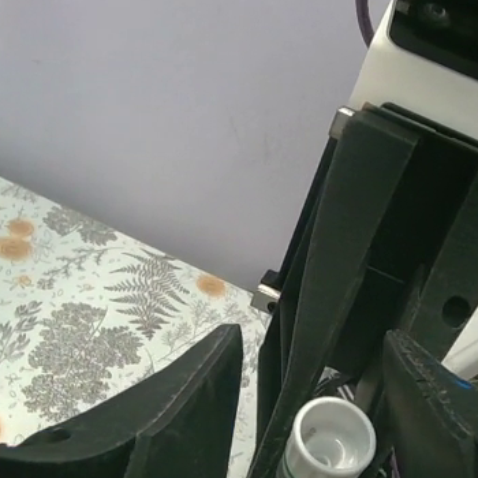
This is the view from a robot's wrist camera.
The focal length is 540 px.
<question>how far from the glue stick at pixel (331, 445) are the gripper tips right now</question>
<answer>Looks like 3.2 cm.</answer>
